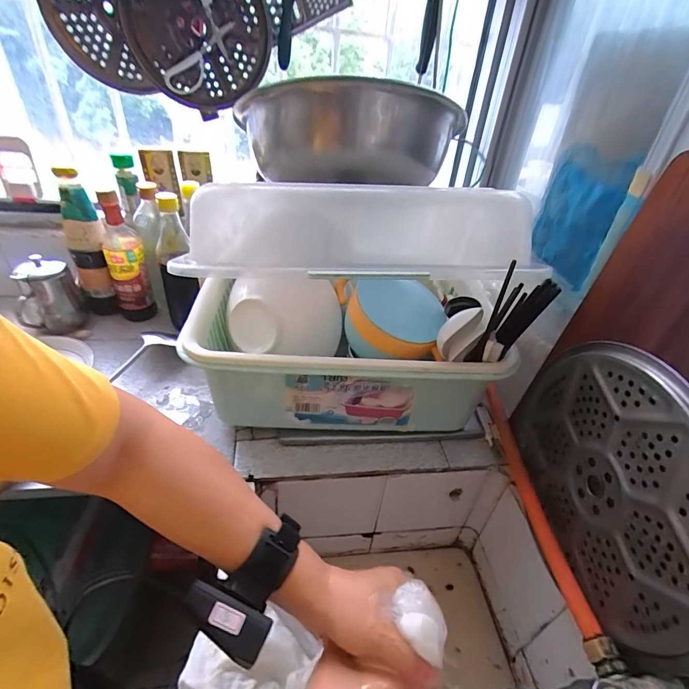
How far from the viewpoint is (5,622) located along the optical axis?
0.21 meters

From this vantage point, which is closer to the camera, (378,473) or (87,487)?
(87,487)

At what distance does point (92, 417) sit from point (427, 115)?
1.607 ft

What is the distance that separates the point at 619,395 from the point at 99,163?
88.2 centimetres

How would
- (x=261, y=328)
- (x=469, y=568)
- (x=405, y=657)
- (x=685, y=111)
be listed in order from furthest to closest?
(x=469, y=568) > (x=261, y=328) > (x=685, y=111) > (x=405, y=657)

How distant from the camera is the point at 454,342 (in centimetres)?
44.8

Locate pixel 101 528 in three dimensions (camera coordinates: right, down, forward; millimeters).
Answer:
(-491, 372, 788)

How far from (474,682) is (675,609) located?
0.36 meters

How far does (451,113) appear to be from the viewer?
518 mm

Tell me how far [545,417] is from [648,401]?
0.15 m

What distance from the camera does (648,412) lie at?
0.33 m

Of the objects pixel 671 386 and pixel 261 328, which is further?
pixel 261 328

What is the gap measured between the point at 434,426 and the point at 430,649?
30.2 centimetres

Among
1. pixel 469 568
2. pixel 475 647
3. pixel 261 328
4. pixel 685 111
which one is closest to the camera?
pixel 685 111

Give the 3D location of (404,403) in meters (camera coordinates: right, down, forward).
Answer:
(0.080, 0.078, 0.516)

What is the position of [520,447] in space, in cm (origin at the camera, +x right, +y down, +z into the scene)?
(23.4, 13.7, 51.7)

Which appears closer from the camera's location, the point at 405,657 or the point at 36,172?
the point at 405,657

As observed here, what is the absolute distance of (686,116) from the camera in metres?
0.35

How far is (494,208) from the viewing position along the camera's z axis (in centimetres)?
41.9

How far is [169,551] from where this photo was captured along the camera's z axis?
0.90m

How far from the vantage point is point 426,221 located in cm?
45.3

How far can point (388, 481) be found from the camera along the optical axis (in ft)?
1.81

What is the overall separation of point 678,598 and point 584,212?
41.6 centimetres
